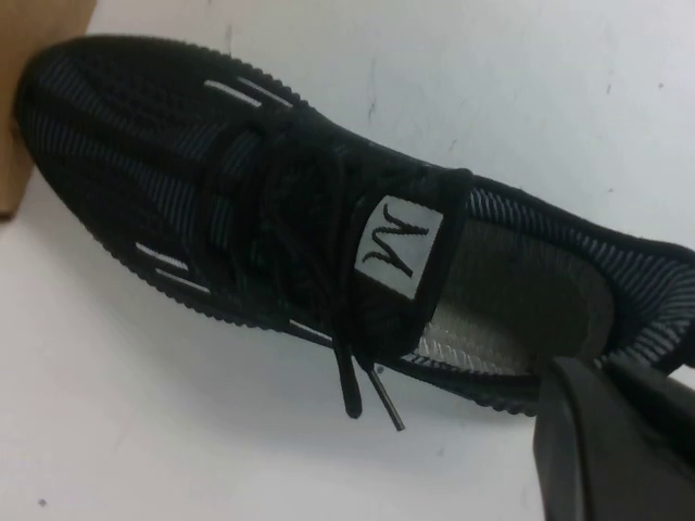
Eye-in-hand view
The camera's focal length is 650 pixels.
**Question:** From the camera's viewpoint, is the point at (141, 372) closer in than the point at (158, 66)?
A: No B: Yes
**Answer:** A

**Question:** From the camera's viewpoint, is the point at (349, 433) closer in than the point at (539, 267)?
A: No B: Yes
**Answer:** A

**Question:** From the camera's viewpoint, is the point at (38, 361) closer in than the point at (647, 251)?
A: No B: Yes
**Answer:** A

**Question:** Is the separation between the point at (282, 76) and the camera under 20cm?
A: No B: Yes
**Answer:** A

**Question:** What's the 3D distance the point at (141, 372) to the point at (647, 251)?
A: 37.5cm B: 22.1cm
**Answer:** B

**Question:** Estimate, in the real 3D scene, the distance from the point at (282, 76) to the point at (349, 433).
A: 10.0cm B: 16.8cm
**Answer:** B

**Question:** Distance between the point at (158, 66) and the point at (539, 267) please
A: 16.8cm B: 61.0cm C: 32.0cm D: 116.5cm
**Answer:** A

